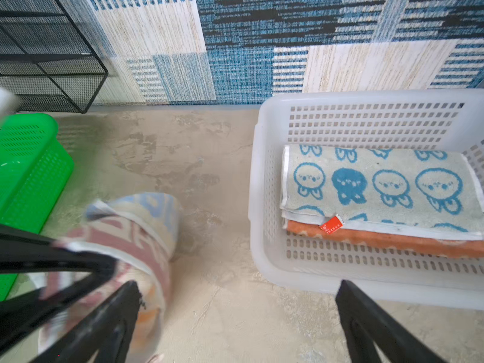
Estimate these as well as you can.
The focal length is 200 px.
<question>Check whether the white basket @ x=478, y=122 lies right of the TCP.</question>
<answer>Yes.</answer>
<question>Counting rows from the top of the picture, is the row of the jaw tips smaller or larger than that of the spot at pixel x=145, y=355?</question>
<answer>The row number is smaller for the jaw tips.</answer>
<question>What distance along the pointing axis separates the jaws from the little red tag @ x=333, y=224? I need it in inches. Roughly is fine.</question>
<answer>The forward distance from the fingertips along the gripper's pointing direction to the little red tag @ x=333, y=224 is 7in.</answer>
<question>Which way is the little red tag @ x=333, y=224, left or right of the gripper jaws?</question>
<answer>Aligning the TCP with the little red tag @ x=333, y=224 requires a shift to the right.</answer>
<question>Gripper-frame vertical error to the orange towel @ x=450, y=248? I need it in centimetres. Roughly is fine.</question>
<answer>The gripper's vertical error to the orange towel @ x=450, y=248, expressed in its own frame, is 11cm down.</answer>
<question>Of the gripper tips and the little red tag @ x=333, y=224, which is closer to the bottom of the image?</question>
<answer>The gripper tips are nearer the bottom of the image than the little red tag @ x=333, y=224.</answer>
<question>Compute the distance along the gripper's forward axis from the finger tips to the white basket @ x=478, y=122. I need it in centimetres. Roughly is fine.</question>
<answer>Along the tool axis, the white basket @ x=478, y=122 sits beyond the tool tip by 25cm.</answer>
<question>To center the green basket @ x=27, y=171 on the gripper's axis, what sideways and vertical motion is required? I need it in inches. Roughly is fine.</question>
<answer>To line the gripper up with the green basket @ x=27, y=171 in its own frame, it should move 14in to the left and 2in down.</answer>
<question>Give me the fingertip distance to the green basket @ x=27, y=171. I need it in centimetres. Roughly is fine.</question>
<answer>Measured at the fingertips, my distance to the green basket @ x=27, y=171 is 43cm.</answer>
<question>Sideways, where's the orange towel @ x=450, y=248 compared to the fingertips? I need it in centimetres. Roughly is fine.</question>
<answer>The sideways correction needed to align the end effector with the orange towel @ x=450, y=248 is 28cm to the right.</answer>
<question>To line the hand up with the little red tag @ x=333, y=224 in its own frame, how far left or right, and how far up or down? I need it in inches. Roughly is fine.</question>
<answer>To line the gripper up with the little red tag @ x=333, y=224 in its own frame, it should move 5in to the right and 4in down.</answer>
